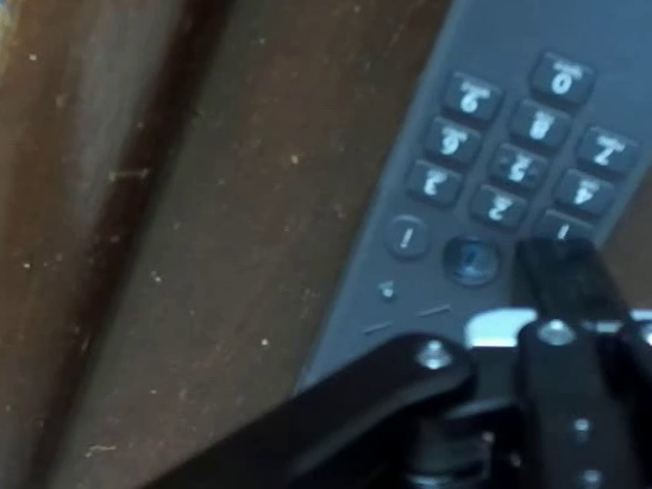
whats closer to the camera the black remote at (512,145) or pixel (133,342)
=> the black remote at (512,145)
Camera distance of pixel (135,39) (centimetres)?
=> 17.3 centimetres
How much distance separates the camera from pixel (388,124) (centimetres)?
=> 18.8 centimetres
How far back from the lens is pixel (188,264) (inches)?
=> 8.5 inches
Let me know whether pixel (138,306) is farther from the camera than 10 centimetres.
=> yes
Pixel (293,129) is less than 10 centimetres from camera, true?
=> no
